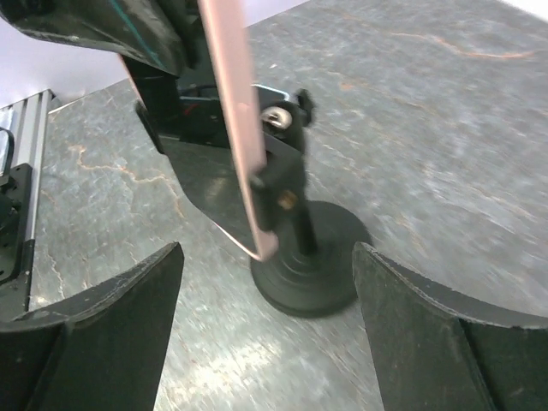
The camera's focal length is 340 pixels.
Prompt: How far off is the spot at (x=229, y=73) from the spot at (x=360, y=362)?
[A] 12.5 centimetres
[B] 6.6 centimetres
[C] 23.7 centimetres
Response: C

Prompt: What distance separates the spot at (x=386, y=54) from the camera?
[A] 82.1 centimetres
[B] 46.1 centimetres
Response: B

Prompt: Determine the distance from the spot at (x=14, y=311) to the spot at (x=148, y=175).
[A] 10.9 centimetres
[B] 20.2 centimetres
[C] 37.5 centimetres
Response: B

Prompt: Would you say the spot at (x=229, y=73) lies more than 5 centimetres from where the camera is?
[A] Yes
[B] No
Response: A

Prompt: What distance separates the spot at (x=225, y=193) from the camera?
[A] 5.0 centimetres
[B] 15.9 centimetres
[C] 8.9 centimetres
Response: B

Prompt: Distance of the spot at (x=225, y=193) relative to the spot at (x=33, y=240)?
[A] 19.4 centimetres
[B] 36.8 centimetres
Response: B

